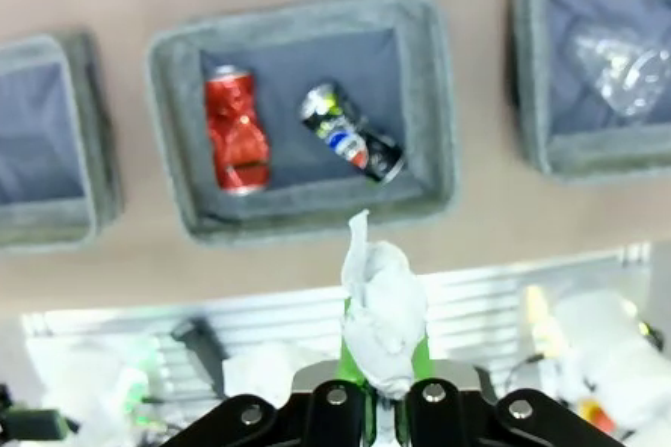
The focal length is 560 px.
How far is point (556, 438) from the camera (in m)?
0.089
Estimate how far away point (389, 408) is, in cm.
11.8
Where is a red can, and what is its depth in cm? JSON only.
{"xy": [242, 151], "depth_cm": 55.8}
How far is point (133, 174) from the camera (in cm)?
60.6
